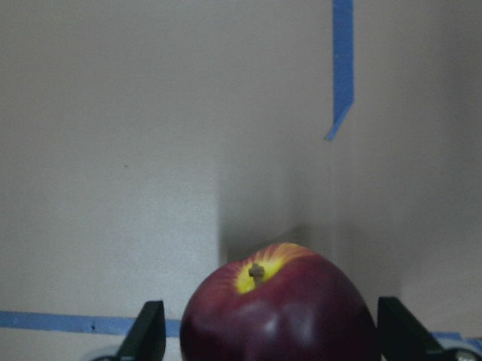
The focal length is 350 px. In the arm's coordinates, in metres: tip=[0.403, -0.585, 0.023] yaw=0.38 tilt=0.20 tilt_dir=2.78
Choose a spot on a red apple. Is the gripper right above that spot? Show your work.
Red apple: pixel (282, 304)
Going straight down, the gripper lands at: (268, 306)
Error right in the picture ≈ 0.008 m
Error up in the picture ≈ 0.011 m
Picture right, in the arm's axes = (cos(yaw), sin(yaw)) = (cos(0.38), sin(0.38)) = (0.929, 0.371)
Picture up, in the arm's axes = (-sin(yaw), cos(yaw)) = (-0.371, 0.929)
Move = error right · picture right + error up · picture up = 0.008 · (0.929, 0.371) + 0.011 · (-0.371, 0.929) = (0.003, 0.013) m
New position = tip + move = (0.403, -0.585) + (0.003, 0.013) = (0.406, -0.572) m
Length of the move = √(0.003² + 0.013²) = 0.013 m
Lined up (within 0.02 m)? 0.013 < 0.02, so yes
